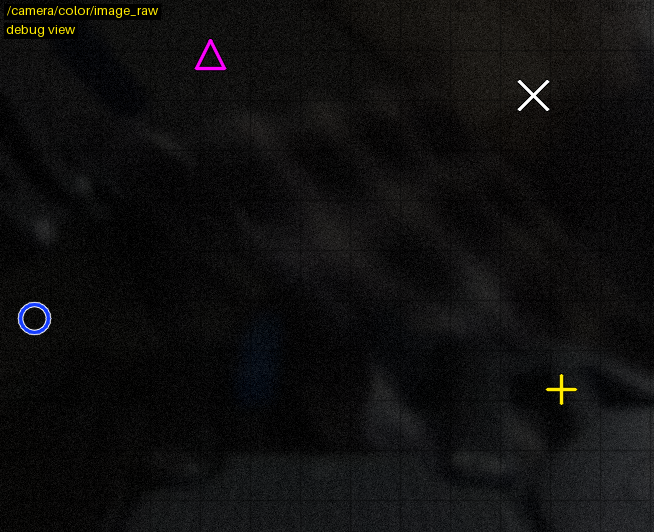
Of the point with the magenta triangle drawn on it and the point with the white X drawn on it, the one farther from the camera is the point with the white X drawn on it.
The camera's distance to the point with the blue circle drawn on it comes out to 0.140 meters.
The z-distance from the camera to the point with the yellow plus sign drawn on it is 0.071 meters.
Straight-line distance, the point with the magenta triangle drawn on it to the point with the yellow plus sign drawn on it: 0.247 meters.
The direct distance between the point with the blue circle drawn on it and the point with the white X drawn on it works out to 0.355 meters.
